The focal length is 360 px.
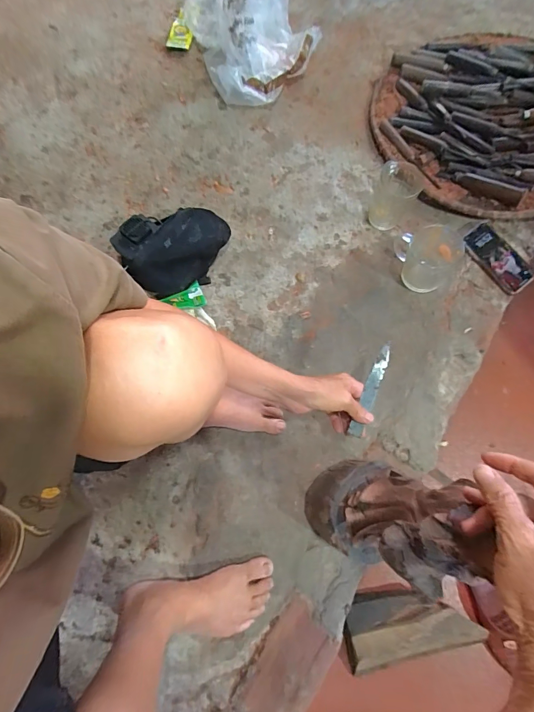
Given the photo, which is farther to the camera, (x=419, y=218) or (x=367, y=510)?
(x=419, y=218)

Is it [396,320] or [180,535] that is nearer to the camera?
[180,535]

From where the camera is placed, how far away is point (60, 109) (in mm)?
704

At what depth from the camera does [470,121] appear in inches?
28.26

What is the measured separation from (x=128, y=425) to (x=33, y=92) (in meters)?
0.866

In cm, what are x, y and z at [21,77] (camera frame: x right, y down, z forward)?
(-52.0, -59.0, 71.3)

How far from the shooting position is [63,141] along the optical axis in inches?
27.75

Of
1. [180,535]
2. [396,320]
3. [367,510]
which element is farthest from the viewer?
[396,320]

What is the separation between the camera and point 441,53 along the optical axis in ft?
2.484

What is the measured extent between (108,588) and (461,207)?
91.0cm

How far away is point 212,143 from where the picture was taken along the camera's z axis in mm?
749

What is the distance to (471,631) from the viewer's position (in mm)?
609

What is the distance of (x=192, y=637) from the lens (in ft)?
1.890

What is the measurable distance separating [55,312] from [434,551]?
334 mm

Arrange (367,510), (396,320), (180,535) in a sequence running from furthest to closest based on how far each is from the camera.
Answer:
(396,320) > (180,535) > (367,510)

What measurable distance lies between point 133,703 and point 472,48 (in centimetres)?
121.1

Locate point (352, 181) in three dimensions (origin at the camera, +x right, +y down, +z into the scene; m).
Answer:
(0.182, -0.376, 0.753)

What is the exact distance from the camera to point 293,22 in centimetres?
81.5

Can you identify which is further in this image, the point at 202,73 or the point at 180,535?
the point at 202,73

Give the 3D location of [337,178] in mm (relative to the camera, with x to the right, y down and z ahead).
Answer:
(151, -385, 756)

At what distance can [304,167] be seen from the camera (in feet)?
2.458

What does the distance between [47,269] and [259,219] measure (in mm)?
607

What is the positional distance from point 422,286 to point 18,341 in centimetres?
65.2
